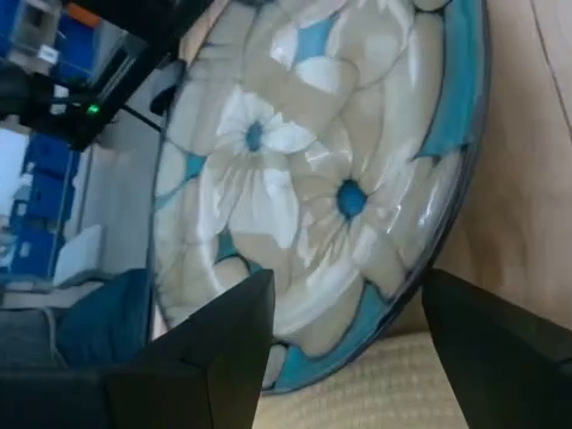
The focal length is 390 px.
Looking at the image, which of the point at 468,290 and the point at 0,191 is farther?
the point at 0,191

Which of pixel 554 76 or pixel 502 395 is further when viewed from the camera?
pixel 554 76

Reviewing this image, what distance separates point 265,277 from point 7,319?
0.685 meters

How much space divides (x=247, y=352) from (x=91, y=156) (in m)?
3.776

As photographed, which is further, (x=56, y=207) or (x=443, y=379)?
(x=56, y=207)

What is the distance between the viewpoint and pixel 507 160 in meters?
0.114

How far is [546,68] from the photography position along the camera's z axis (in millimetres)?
111

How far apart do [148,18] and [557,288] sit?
1.187 feet

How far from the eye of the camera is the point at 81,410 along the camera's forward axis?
0.119ft

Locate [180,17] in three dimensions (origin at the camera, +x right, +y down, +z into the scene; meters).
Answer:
(-0.090, -0.170, 0.337)

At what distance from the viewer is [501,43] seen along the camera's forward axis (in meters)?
0.124

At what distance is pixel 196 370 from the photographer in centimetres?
5.6

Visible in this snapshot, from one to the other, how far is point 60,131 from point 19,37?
2.944 metres

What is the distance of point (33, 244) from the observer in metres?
2.898

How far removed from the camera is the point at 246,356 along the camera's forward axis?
3.02 inches

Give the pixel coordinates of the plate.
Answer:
(310, 179)

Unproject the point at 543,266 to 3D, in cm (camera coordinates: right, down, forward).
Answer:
(7.1, 1.4, 10.0)

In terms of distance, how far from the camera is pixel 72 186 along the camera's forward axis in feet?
10.312
